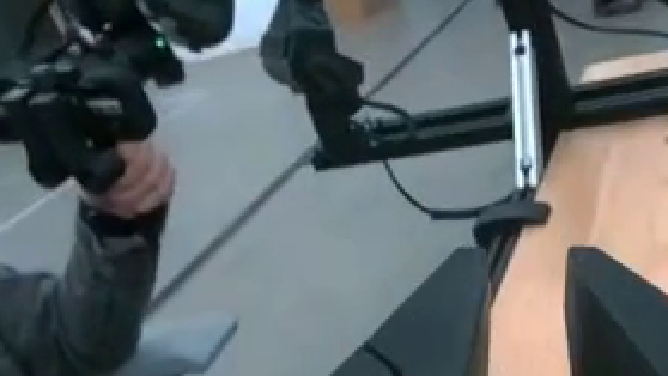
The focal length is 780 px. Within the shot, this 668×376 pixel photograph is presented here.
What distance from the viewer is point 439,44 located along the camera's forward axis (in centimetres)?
397.2

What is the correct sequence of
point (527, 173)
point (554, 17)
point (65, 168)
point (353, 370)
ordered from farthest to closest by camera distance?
point (554, 17), point (527, 173), point (65, 168), point (353, 370)

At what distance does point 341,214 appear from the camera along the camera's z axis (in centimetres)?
275.2

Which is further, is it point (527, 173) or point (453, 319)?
point (527, 173)

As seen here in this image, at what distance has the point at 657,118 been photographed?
676 mm

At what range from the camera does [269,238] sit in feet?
9.153

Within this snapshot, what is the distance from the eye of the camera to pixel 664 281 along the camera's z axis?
46.9 cm

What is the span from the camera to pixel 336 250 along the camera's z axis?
99.00 inches

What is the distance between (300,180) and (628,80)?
2.510m

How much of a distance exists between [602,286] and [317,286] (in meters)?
2.277

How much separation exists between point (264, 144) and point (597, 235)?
10.814ft

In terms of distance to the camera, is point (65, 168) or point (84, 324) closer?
point (65, 168)

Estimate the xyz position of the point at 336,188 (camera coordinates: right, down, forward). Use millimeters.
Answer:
(22, -3, 3002)

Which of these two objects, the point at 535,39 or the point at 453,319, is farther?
the point at 535,39

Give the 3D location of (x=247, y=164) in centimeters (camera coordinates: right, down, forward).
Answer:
(-36.7, -11.3, 361.9)

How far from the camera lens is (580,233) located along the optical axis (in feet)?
1.821

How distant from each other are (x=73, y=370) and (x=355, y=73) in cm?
38.9

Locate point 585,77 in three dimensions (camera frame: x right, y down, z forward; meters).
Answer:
(0.252, -0.110, 0.750)

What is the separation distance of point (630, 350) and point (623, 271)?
0.020 metres

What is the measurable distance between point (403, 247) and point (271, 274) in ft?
1.438

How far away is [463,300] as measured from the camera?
0.086 meters

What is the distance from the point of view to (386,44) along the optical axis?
417.4cm

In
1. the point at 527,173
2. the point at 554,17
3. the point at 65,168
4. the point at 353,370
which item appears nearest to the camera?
the point at 353,370
